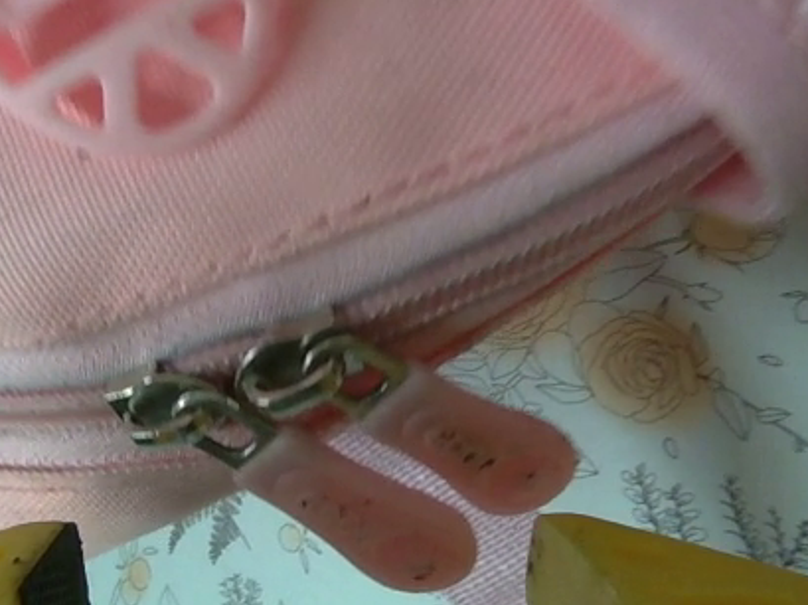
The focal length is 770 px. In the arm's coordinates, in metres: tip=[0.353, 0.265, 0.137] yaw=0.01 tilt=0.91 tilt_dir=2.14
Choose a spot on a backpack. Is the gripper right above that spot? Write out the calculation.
Backpack: pixel (230, 196)
Spot straight below the gripper: (578, 517)
Offset right in the image ~ 0.002 m
Offset up in the image ~ 0.041 m
Image right, in the arm's axes = (cos(yaw), sin(yaw)) = (cos(0.01), sin(0.01)) = (1.000, 0.010)
Image up, in the arm's axes = (-sin(yaw), cos(yaw)) = (-0.010, 1.000)
Move = offset right * image right + offset up * image up = 0.002 * (1.000, 0.010) + 0.041 * (-0.010, 1.000) = (0.002, 0.041) m
New position = tip + move = (0.353, 0.265) + (0.002, 0.041) = (0.355, 0.306) m
Length of the move = sqrt(0.002**2 + 0.041**2) = 0.041 m
Lined up (within 0.02 m)? 0.041 >= 0.02, so no
